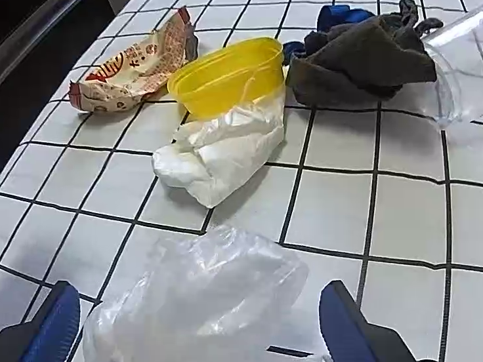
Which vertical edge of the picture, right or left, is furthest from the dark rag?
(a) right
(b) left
(b) left
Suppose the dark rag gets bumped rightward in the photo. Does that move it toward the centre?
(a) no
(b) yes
(a) no
